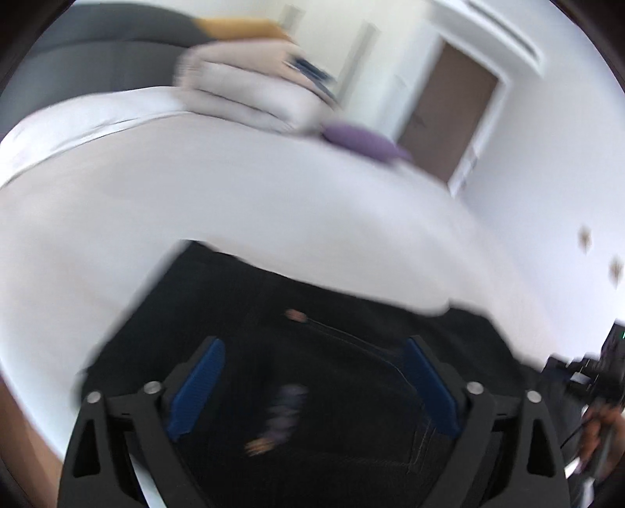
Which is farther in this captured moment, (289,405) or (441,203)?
(441,203)

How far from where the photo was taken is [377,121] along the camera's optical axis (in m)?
2.23

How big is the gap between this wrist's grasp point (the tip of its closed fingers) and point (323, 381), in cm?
5.7

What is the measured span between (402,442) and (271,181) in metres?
0.46

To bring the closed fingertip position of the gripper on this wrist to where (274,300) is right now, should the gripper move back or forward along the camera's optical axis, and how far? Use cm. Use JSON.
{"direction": "forward", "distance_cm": 7.7}

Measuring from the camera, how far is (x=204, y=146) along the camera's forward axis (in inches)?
19.50

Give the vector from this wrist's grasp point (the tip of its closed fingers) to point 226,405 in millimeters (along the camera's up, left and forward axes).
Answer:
(-53, 57, 0)

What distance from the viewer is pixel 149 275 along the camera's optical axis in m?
0.20

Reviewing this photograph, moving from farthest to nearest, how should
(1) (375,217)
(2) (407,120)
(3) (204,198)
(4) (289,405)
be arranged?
(2) (407,120) → (1) (375,217) → (3) (204,198) → (4) (289,405)

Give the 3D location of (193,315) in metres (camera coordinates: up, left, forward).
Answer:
(-0.035, 0.094, 0.167)

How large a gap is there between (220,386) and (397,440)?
13.5 cm

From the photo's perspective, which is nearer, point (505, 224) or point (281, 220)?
point (281, 220)

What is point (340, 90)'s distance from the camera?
6.395 feet

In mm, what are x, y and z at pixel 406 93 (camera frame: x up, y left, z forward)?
(2106, -1080, 2139)

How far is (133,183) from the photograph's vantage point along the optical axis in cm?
29.3

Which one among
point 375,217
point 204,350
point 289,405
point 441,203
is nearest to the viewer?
point 204,350

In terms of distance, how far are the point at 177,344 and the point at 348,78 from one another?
266.7cm

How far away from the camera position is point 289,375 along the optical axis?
0.16m

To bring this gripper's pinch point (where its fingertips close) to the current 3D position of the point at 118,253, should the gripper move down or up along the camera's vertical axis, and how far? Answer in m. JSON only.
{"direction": "up", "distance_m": 0.053}

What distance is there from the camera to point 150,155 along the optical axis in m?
0.38

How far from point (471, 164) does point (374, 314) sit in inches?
123.94

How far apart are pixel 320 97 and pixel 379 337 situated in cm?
113.9

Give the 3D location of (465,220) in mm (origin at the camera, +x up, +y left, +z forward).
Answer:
(204, -609, 822)

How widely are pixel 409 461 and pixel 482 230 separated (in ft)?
3.18

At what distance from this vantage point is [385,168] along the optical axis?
0.97 metres

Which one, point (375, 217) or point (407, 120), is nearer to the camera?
point (375, 217)

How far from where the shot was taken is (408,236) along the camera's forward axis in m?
0.47
